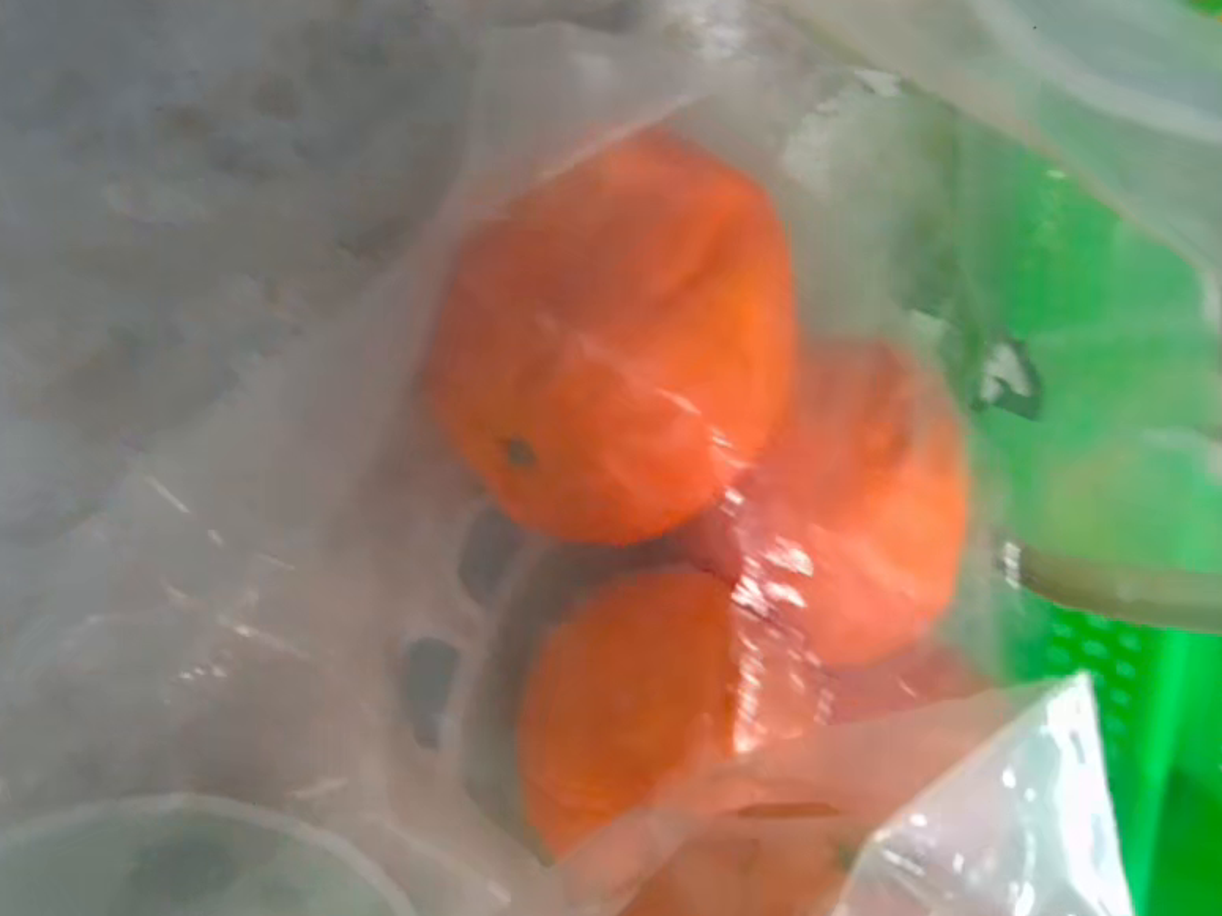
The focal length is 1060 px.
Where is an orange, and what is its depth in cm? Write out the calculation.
Position in the image: (611, 347)
Edges: (466, 465), (780, 226)
Span in pixels = √((780 − 466)² + (465 − 226)²) = 395 px
Physical span ≈ 7.4 cm
Depth = focal length × physical span ÷ span in pixels = 1060 × 7.4 ÷ 395 = 19.9 cm
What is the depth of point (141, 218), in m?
0.190
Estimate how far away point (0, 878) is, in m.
0.186
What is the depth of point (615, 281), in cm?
18.7
